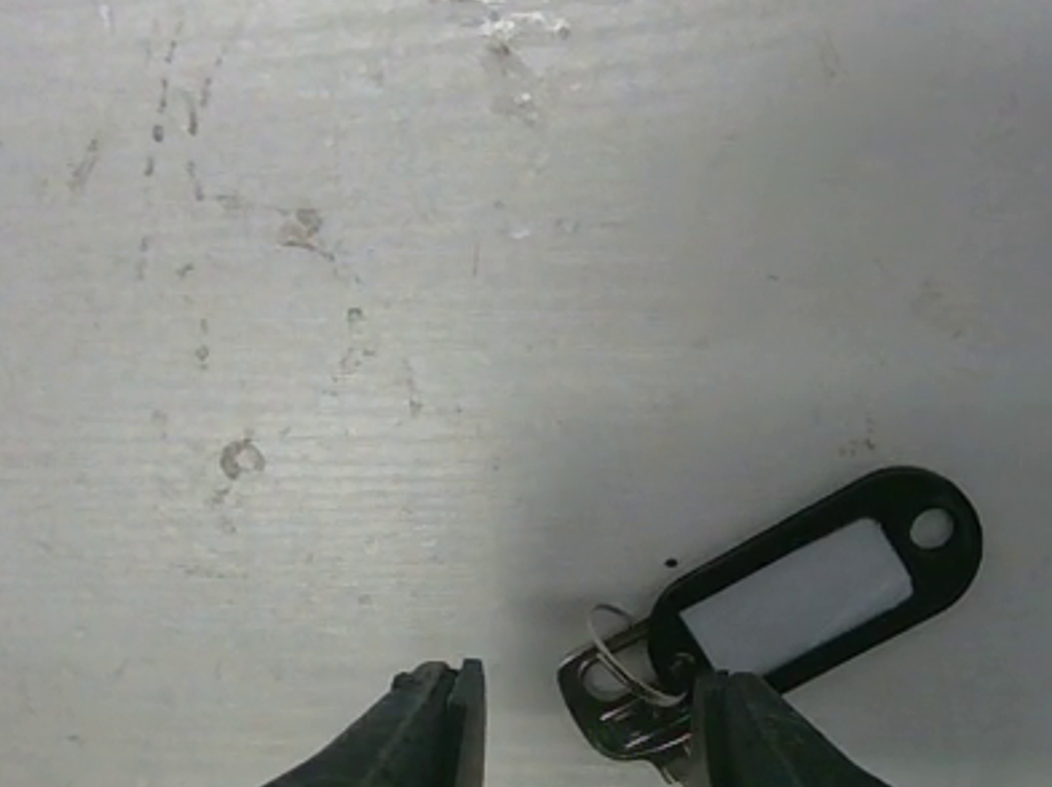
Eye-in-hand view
What is the longest dimension of the white label?
about 2.9 cm
depth from camera for the white label
about 16.2 cm
To grasp the white label, what opening width is needed?
about 1.3 cm
